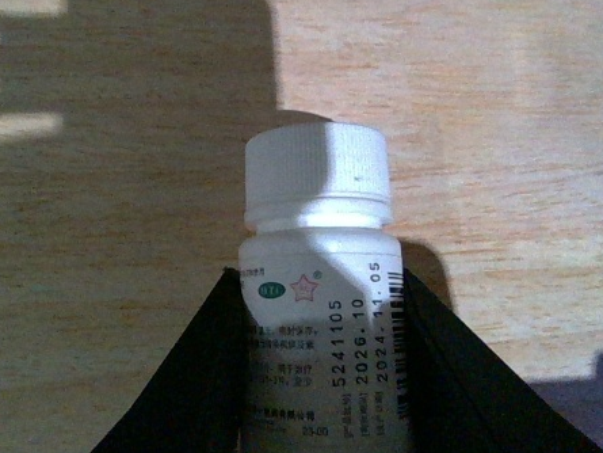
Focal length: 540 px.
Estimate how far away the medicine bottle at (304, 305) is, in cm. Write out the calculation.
Physical size ≈ 2.6 cm
Edge pixels: (245, 305), (405, 305)
Apparent size = 405 - 245 = 160 px
Distance = focal length × physical size / apparent size = 540 × 2.6 / 160 = 8.8 cm
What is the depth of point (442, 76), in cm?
12.9
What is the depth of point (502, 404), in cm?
6.7
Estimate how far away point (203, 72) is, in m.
0.123
